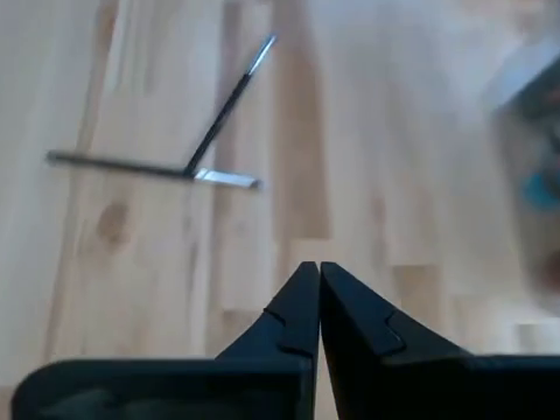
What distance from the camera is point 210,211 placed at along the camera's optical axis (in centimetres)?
27.2

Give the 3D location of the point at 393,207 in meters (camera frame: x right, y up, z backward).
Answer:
(0.090, 0.002, -0.296)

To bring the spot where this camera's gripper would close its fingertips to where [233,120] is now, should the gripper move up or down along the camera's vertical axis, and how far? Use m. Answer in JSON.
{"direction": "up", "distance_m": 0.090}

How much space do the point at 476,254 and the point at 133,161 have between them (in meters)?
0.270

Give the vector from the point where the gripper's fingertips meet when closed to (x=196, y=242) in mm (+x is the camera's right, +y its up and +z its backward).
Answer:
(-70, -4, -154)

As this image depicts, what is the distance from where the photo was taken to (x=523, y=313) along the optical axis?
0.914 ft

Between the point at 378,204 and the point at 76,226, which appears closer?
the point at 76,226

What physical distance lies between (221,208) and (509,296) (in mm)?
227

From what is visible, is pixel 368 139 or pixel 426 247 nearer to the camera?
pixel 426 247

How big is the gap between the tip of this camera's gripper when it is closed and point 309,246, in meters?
0.165

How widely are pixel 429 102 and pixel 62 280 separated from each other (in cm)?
32.5

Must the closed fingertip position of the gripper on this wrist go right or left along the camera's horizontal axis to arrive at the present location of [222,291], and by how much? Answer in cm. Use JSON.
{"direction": "left", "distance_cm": 5.1}

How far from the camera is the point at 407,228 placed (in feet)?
0.953

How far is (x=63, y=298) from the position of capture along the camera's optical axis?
0.778ft

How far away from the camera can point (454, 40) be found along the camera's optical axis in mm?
374

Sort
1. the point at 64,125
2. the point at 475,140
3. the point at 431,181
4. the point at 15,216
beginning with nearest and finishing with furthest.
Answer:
the point at 15,216 < the point at 64,125 < the point at 431,181 < the point at 475,140

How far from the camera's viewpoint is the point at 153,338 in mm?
236

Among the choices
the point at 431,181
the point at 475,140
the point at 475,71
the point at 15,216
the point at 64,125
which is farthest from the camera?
the point at 475,71

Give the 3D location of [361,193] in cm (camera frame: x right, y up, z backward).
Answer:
(6.4, 1.3, -29.6)

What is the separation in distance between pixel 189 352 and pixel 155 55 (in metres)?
0.236

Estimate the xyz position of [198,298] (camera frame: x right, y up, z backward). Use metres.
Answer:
(-0.053, -0.058, -0.249)

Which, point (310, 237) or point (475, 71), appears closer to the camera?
point (310, 237)

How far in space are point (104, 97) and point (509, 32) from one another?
0.404m

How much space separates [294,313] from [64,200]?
24.2 centimetres

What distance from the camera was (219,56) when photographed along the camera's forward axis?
0.324 metres

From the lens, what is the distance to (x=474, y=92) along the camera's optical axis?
352mm

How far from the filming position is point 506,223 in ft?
1.000
